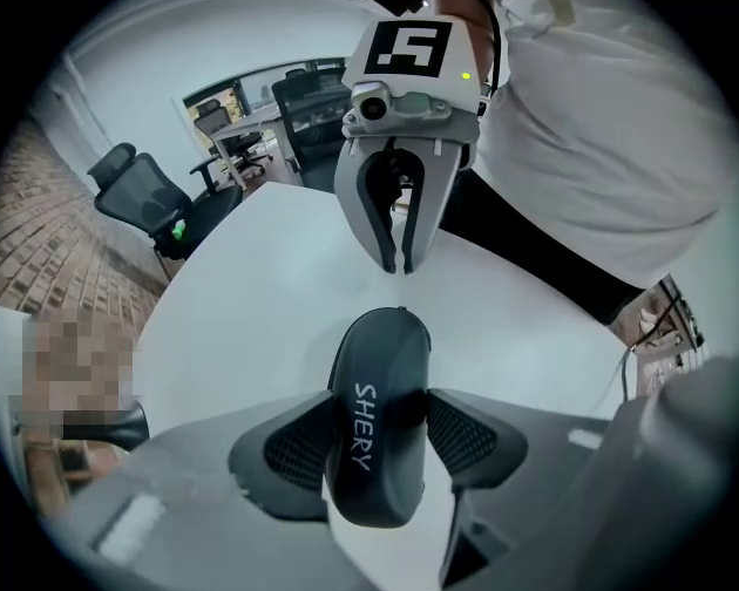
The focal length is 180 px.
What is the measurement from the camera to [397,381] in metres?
0.10

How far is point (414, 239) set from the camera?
0.12 meters

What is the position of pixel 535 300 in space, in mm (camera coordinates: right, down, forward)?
(199, 5, 165)

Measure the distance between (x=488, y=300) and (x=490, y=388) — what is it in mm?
91

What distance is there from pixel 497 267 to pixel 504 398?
14.7 cm

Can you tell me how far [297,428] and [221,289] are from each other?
0.757ft

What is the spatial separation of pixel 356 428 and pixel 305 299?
138 millimetres

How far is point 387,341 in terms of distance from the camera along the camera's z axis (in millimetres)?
117

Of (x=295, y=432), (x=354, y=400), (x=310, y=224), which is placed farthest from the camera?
(x=310, y=224)

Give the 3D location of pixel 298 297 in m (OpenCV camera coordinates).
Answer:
(-0.079, 0.002, 0.190)

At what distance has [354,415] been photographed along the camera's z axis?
9.5 centimetres

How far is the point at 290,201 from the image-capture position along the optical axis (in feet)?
0.89

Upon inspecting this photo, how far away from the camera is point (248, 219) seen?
0.867 ft

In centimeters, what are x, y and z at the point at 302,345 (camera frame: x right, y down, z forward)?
(-6.7, 4.9, 16.6)

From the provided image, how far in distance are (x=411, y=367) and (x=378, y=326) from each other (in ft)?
0.12

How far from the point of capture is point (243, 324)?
181 mm

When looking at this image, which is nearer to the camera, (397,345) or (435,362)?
(397,345)

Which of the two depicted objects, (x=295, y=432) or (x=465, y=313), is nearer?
(x=295, y=432)

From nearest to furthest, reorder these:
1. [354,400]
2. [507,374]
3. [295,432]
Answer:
[295,432] < [354,400] < [507,374]

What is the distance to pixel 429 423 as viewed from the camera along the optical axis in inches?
3.82

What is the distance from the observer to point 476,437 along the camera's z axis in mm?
59

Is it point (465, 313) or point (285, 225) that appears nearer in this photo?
point (465, 313)

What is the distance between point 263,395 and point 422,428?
0.487 ft
